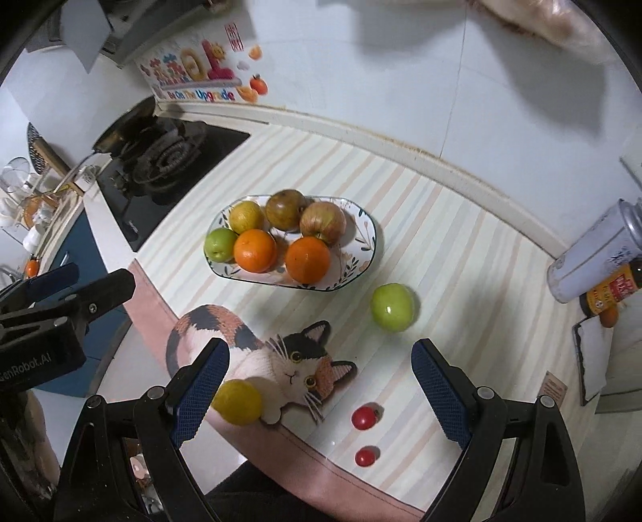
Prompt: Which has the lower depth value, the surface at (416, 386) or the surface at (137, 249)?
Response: the surface at (416, 386)

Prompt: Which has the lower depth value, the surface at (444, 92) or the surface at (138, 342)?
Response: the surface at (444, 92)

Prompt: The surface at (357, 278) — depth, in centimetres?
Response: about 35.8 centimetres

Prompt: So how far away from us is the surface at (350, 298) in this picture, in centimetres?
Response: about 34.7 centimetres

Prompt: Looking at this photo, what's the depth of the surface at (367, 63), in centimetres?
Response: about 28.9 centimetres

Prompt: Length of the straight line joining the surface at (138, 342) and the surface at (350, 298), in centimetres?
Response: about 152.2 centimetres

